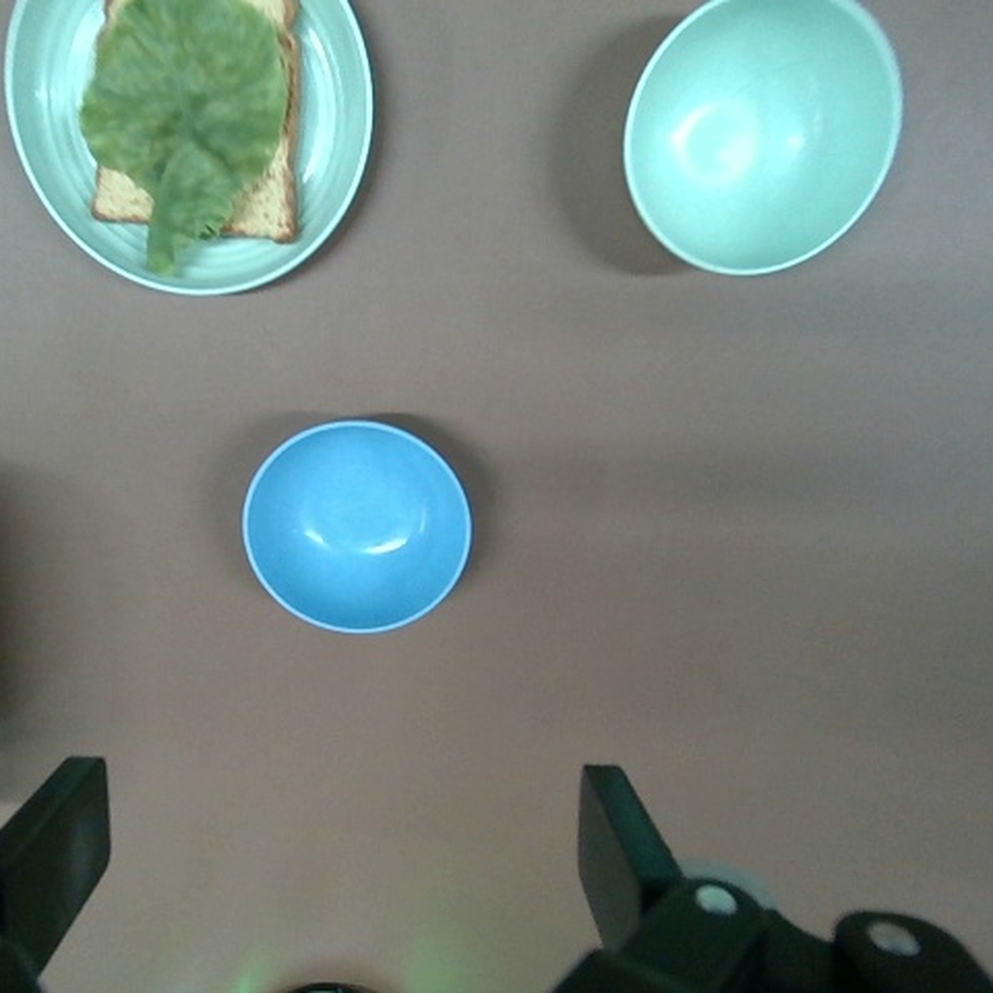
Operator: Left/right offset of the green bowl at pixel (768, 102) with respect to the end effector? A rough figure will do.
Robot: right 212 mm
Operator: Quick sanity check: is the blue bowl at pixel (354, 516) closer than 260 mm to the end effector tips?
Robot: no
Operator: Along the approach vector, what's the offset from the TCP to the lettuce leaf? A rough figure will do.
Robot: about 284 mm
